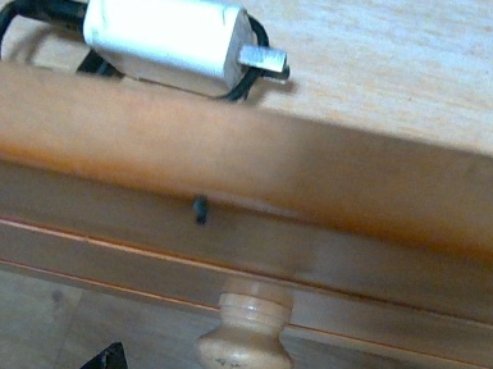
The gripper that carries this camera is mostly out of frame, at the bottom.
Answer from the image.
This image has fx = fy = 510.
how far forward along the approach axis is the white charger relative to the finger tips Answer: ~76 mm
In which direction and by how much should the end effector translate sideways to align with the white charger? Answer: 41 mm left
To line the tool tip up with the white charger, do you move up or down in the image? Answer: up
